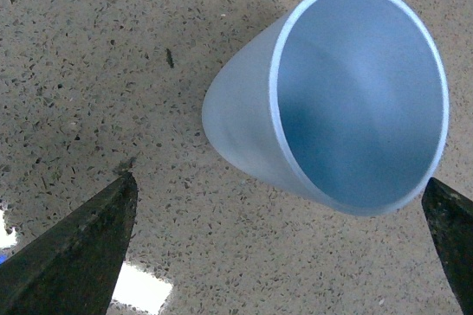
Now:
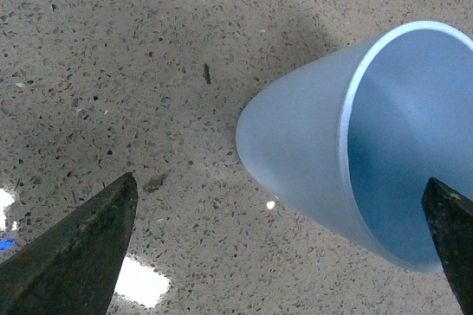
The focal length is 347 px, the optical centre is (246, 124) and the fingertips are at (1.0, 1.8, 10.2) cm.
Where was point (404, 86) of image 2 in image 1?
[352, 51]
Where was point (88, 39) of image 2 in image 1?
[49, 30]
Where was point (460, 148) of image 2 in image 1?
[406, 106]
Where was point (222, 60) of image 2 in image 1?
[184, 44]
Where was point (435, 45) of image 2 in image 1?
[367, 6]
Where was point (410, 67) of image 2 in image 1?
[351, 31]
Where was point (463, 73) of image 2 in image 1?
[399, 33]
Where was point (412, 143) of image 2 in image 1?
[365, 107]
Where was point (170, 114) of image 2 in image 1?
[135, 99]
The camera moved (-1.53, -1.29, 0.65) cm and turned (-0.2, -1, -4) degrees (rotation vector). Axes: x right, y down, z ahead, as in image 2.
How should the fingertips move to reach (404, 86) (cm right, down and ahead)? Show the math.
In image 1: (352, 51)
Lens distortion: small
Corrected for the turn = (352, 51) rotated by (0.2, 1, 4) degrees = (364, 57)
Shift in x = 364 − 404 = -40 px
Pixels from centre = 364 − 246 = 118 px
Depth = (focal length × move right − pixels from centre × move ahead) / shift = (347 × (-1.53) − 118 × 0.65) / (-40) = (-530.91 − 76.7) / (-40) = -607.61 / (-40) = 15.2 cm
Right of the camera = (x − centre x) × depth / focal length = (404 − 246) × 15.2 / 347 = 6.9 cm
Down from the camera = (y − centre y) × depth / focal length = (86 − 124) × 15.2 / 347 = -1.7 cm
From the fingertips = (right, down, depth) − fingertips = (6.9, -1.7, 15.2) − (1.0, 1.8, 10.2) = (5.9, -3.5, 5.0) cm
Between the fingers? no
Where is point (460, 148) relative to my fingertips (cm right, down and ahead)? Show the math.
In image 1: (406, 106)
Lens distortion: small
Corrected for the turn = (406, 106) rotated by (0.2, 1, 4) degrees = (414, 116)
Shift in x = 414 − 460 = -46 px
Pixels from centre = 414 − 246 = 168 px
Depth = (focal length × move right − pixels from centre × move ahead) / shift = (347 × (-1.53) − 168 × 0.65) / (-46) = (-530.91 − 109.2) / (-46) = -640.11 / (-46) = 13.9 cm
Right of the camera = (x − centre x) × depth / focal length = (460 − 246) × 13.9 / 347 = 8.6 cm
Down from the camera = (y − centre y) × depth / focal length = (148 − 124) × 13.9 / 347 = 1.0 cm
From the fingertips = (right, down, depth) − fingertips = (8.6, 1.0, 13.9) − (1.0, 1.8, 10.2) = (7.6, -0.8, 3.7) cm
Between the fingers? no
